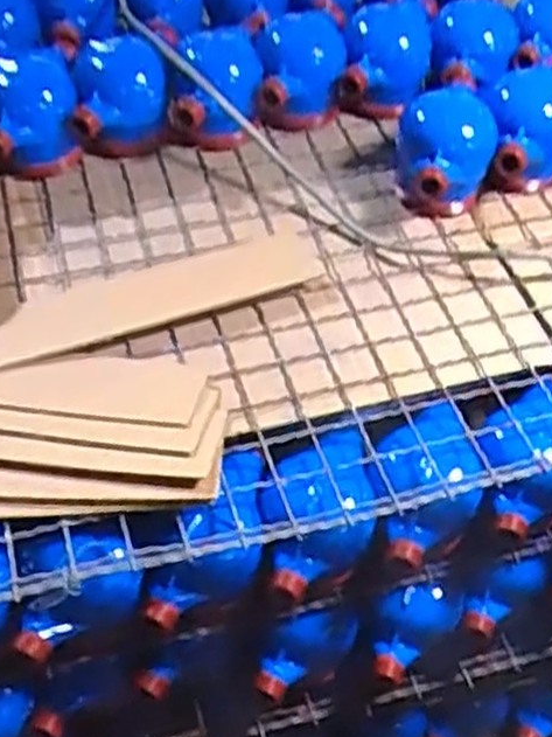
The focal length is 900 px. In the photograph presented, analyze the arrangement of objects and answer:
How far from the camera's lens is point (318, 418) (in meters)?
0.665

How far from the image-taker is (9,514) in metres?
0.591

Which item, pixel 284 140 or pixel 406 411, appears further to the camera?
pixel 284 140

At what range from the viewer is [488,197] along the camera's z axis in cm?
81.4

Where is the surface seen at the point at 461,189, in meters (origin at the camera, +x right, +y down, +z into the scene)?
(0.161, -0.154, 0.792)

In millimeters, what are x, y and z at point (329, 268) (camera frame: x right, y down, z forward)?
(46, -84, 775)

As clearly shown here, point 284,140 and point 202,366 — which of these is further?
point 284,140

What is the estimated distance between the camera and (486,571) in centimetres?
69.0

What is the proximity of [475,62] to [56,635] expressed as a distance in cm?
62.9

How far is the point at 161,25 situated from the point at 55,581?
24.95 inches

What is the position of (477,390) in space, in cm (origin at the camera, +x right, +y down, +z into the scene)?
(15.3, 1.7, 67.5)

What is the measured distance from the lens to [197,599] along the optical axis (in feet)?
2.015

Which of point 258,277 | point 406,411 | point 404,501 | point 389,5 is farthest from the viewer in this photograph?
point 389,5

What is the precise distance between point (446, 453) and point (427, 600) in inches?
4.97

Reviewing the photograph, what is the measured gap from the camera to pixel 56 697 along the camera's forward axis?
65.3 centimetres

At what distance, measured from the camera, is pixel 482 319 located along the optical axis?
2.360ft

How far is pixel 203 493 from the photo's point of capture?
0.591 m

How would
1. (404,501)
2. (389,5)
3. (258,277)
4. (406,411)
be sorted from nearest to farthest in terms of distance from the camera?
1. (404,501)
2. (406,411)
3. (258,277)
4. (389,5)

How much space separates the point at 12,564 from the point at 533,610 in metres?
0.422

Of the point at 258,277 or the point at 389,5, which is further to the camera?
the point at 389,5

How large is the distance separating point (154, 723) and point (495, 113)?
58.9cm

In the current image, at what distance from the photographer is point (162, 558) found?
1.876 ft

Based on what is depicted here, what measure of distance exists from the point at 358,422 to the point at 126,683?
10.52 inches
